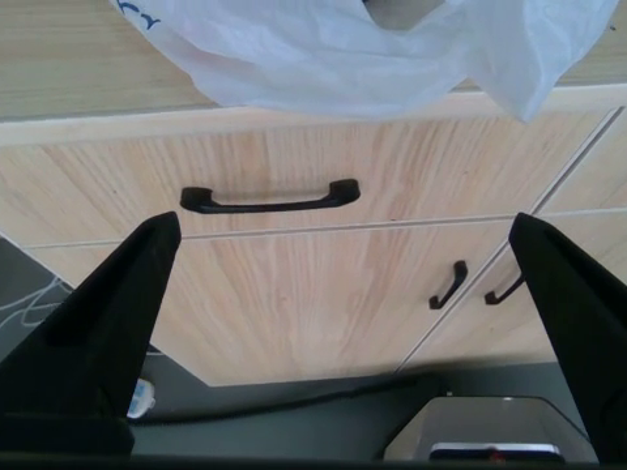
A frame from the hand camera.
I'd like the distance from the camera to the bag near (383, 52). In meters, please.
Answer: 0.194
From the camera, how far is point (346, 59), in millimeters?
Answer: 203
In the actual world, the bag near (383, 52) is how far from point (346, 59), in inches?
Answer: 0.7
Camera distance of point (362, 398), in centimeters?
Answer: 100.8
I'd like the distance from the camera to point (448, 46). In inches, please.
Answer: 7.2
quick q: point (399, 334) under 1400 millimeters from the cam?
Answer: Yes
